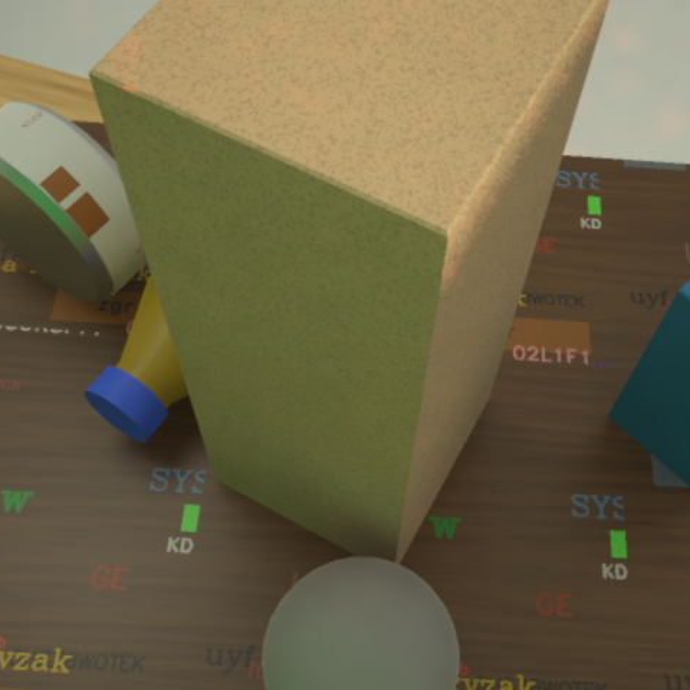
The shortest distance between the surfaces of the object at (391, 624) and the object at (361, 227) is 0.6 cm.
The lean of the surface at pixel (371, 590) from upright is 63°.
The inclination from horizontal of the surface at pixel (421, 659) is 36°.
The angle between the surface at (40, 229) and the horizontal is 90°.
